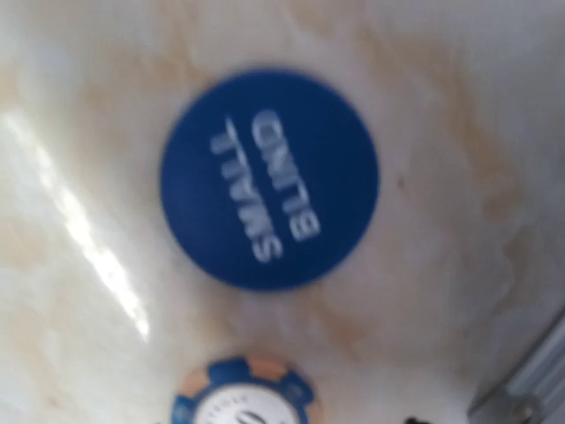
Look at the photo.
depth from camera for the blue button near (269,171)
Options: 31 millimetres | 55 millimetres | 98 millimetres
98 millimetres

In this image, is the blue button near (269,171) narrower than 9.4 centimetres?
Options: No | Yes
Yes

